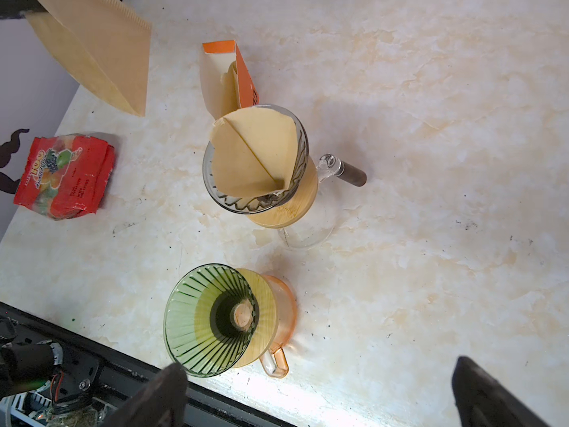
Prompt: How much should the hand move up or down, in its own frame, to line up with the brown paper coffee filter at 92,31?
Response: up by 4.6 in

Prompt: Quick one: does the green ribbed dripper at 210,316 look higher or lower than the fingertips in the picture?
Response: higher

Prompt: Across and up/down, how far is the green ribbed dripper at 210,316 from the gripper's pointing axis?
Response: left by 4.7 in, down by 5.6 in

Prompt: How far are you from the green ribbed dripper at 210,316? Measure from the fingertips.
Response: 9.8 in

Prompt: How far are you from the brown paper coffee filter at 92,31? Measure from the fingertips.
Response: 11.6 in

